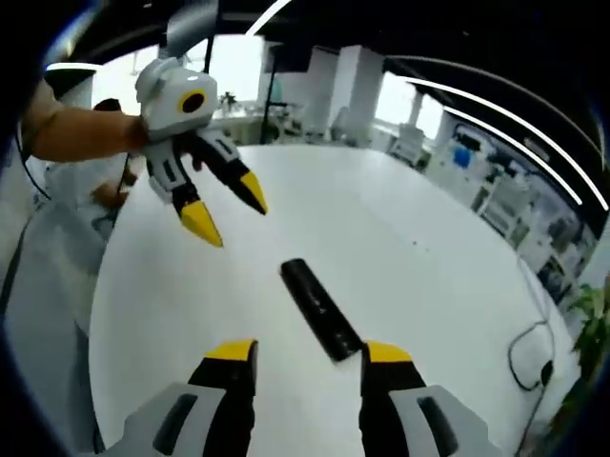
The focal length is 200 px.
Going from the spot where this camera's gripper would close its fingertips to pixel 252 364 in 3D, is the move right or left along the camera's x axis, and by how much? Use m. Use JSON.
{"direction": "left", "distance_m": 0.038}

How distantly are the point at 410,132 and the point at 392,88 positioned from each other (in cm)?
180.8

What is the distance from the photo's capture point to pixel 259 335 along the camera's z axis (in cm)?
21.3

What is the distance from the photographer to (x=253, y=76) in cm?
235.2

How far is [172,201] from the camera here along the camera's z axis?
15.6cm

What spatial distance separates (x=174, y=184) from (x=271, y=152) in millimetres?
605

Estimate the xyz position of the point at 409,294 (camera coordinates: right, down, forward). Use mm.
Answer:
(166, 83, 291)

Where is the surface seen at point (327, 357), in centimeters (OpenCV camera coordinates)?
(2.4, 13.1, 20.5)

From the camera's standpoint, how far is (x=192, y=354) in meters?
0.175

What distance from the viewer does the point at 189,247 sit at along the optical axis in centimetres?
29.1

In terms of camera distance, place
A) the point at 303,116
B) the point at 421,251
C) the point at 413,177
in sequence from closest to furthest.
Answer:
the point at 421,251, the point at 413,177, the point at 303,116

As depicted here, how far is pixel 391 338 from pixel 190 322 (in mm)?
258

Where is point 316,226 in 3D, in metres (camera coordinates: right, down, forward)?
(0.019, -0.034, 0.385)

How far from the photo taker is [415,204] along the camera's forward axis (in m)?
0.563

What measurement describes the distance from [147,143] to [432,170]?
2.833m

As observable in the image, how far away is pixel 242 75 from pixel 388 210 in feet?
11.200

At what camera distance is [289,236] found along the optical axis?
35.0cm

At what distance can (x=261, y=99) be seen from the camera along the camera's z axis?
259.8cm

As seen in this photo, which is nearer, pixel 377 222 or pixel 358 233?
pixel 358 233

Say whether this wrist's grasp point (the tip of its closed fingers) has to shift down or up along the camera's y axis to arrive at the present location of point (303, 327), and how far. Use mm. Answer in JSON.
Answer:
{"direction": "down", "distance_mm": 46}

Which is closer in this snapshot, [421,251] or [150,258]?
[150,258]

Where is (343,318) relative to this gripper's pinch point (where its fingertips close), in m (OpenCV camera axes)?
(0.033, 0.035, 0.102)

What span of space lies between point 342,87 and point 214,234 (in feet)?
12.640

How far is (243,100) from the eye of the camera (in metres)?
2.577

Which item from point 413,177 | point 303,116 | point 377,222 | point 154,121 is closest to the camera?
point 154,121

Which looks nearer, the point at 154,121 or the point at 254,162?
the point at 154,121

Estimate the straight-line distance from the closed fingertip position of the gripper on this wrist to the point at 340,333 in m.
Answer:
0.103
